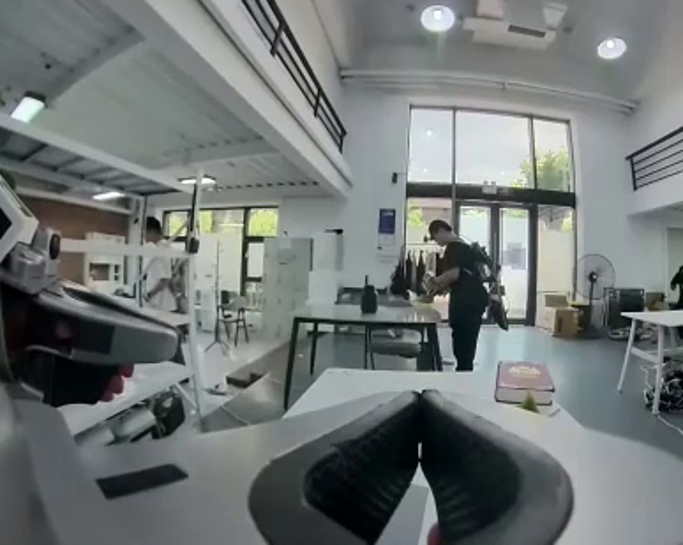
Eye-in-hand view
Please report the distance between the lens and the point at x=360, y=133.
Answer:
Approx. 491 cm.
need distance the point at x=572, y=196 to the point at x=505, y=196
Answer:
Approx. 150 cm.
Tell me if the point at x=205, y=223 is nearer to the camera than 300 cm. Reply YES or NO.
Answer:
NO.
